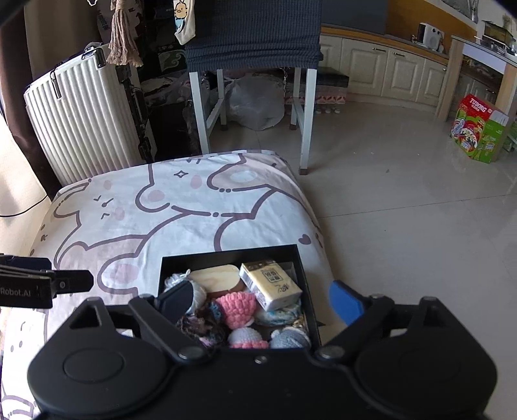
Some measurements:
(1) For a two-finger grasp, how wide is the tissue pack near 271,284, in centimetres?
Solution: 7.8 centimetres
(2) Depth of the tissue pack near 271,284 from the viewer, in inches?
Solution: 12.0 inches
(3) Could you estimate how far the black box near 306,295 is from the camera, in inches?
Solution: 12.0 inches
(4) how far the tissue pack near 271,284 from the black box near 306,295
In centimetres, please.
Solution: 4.8 centimetres
